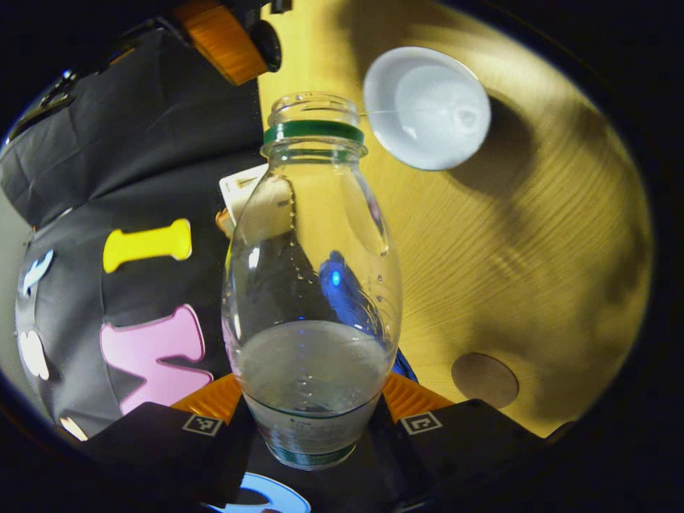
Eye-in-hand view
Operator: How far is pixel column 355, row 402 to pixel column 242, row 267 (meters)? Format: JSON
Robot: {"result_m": 0.068}
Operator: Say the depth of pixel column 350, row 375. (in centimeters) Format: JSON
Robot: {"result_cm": 6.7}
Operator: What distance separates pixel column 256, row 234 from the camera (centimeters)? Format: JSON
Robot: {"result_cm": 6.4}
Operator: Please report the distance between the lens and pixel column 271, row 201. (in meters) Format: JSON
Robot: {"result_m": 0.064}
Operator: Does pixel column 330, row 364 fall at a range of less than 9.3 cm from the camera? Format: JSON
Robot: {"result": true}
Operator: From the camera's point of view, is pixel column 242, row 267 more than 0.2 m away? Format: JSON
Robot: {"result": false}
